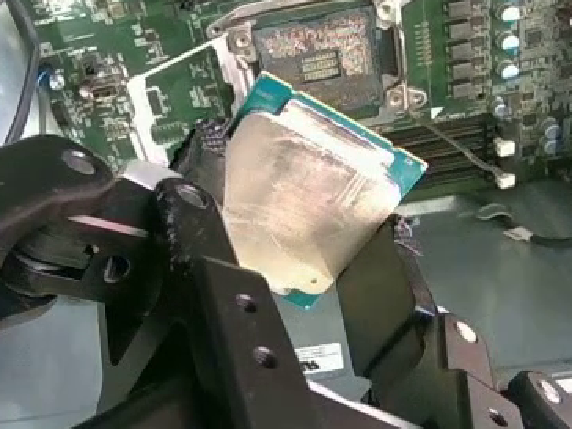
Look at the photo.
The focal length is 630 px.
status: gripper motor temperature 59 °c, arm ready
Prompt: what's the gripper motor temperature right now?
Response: 59 °c

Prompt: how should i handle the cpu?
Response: hold it gently by its edges and avoid touching the contacts on the underside.

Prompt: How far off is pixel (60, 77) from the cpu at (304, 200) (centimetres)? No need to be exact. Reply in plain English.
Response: Straight-line distance, the cpu at (304, 200) to pixel (60, 77): 22 centimetres.

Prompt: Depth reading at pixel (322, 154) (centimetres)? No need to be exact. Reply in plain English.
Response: Pixel (322, 154) lies at roughly 14 centimetres from the camera.

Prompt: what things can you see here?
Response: a cpu, black gripper fingers, a green motherboard, a cpu socket, memory slots and some cables.

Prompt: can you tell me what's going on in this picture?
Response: a black gripper is holding a cpu above a green motherboard with an open socket.

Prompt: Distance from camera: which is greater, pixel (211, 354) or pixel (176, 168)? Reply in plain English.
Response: Between pixel (176, 168) and pixel (211, 354), the one that lies farther from the camera is pixel (176, 168).

